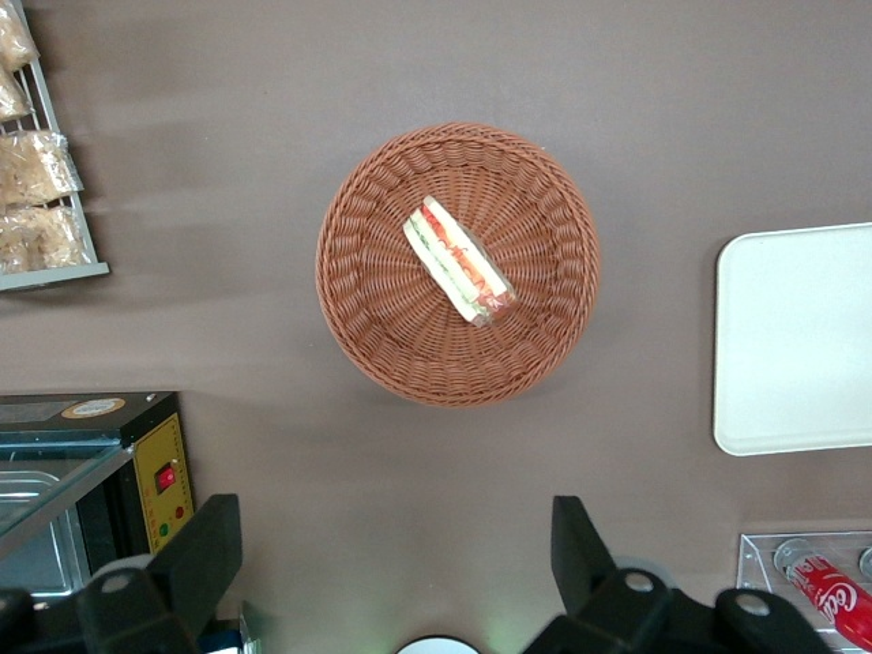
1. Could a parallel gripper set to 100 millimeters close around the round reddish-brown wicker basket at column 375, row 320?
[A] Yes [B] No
B
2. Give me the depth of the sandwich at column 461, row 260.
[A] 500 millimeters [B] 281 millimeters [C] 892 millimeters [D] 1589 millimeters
A
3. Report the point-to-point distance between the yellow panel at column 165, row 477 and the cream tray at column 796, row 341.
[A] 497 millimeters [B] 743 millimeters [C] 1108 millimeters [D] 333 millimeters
B
